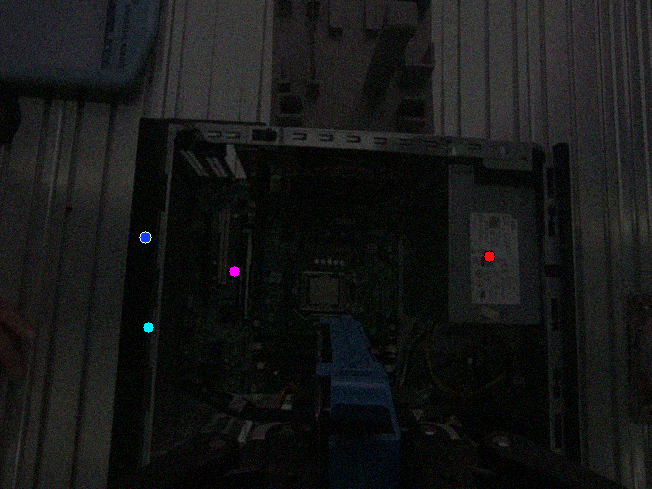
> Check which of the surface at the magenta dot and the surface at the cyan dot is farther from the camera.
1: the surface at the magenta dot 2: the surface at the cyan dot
1
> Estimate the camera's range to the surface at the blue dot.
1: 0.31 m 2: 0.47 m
1
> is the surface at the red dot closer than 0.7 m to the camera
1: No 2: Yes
2
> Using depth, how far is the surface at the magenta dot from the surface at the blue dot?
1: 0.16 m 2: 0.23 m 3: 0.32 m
1
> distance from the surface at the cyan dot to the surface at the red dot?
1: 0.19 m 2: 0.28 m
2
